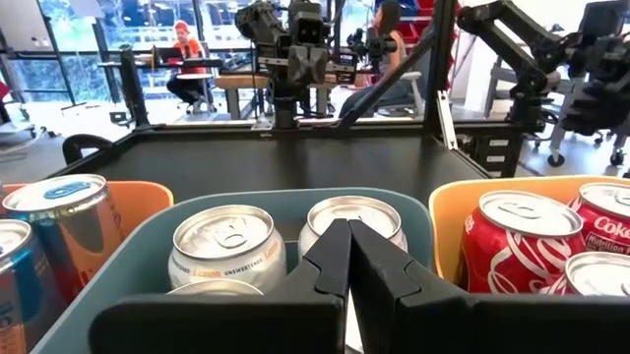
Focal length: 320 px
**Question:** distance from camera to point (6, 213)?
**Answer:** approximately 187 mm

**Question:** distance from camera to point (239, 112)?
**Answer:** approximately 2190 mm

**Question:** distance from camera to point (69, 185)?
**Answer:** approximately 223 mm

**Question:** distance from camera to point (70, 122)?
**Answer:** approximately 4086 mm

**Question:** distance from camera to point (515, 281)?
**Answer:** approximately 187 mm

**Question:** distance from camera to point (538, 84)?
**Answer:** approximately 721 mm

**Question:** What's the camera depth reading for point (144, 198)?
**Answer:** approximately 253 mm

